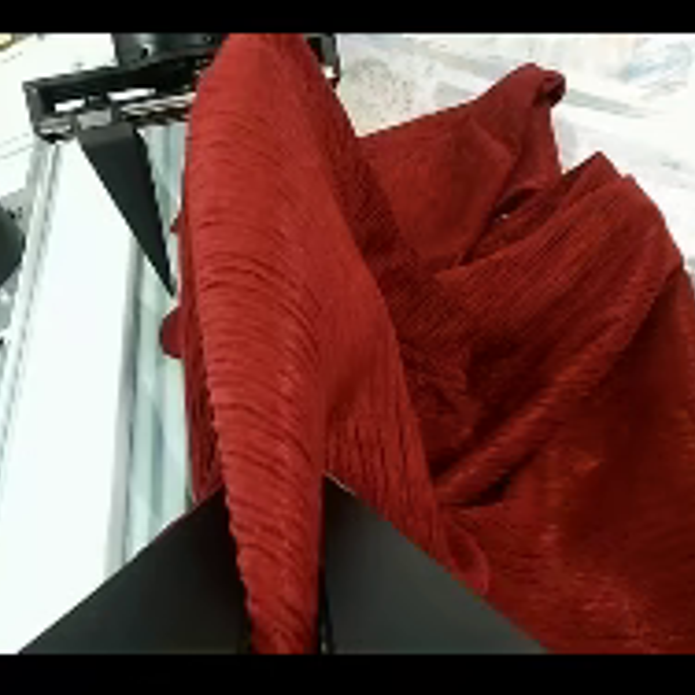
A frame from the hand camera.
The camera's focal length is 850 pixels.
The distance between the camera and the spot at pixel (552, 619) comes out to 351 millimeters.
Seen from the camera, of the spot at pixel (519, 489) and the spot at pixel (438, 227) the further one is the spot at pixel (438, 227).
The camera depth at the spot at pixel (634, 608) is 346 millimeters.
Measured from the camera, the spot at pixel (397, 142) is 590 millimeters away.
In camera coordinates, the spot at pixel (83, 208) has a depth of 694 millimeters.
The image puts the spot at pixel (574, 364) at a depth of 415 millimeters.
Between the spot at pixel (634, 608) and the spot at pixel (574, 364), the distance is 118 millimeters.
